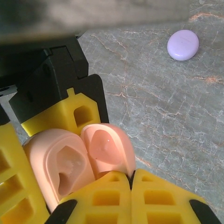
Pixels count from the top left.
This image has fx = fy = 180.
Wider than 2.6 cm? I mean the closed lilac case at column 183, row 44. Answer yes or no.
Yes.
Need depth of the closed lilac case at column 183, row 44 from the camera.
Estimated at 28.5 cm.
